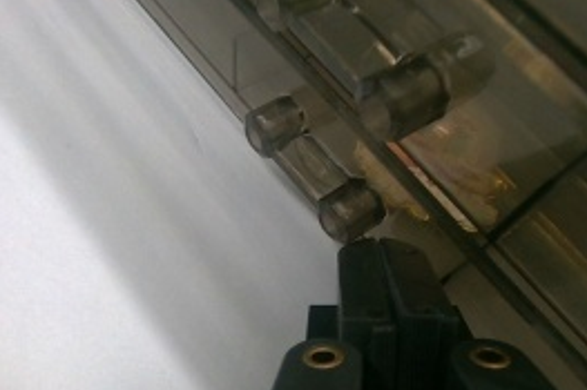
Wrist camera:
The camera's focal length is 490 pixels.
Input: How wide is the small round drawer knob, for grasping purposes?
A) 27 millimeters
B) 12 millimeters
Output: B
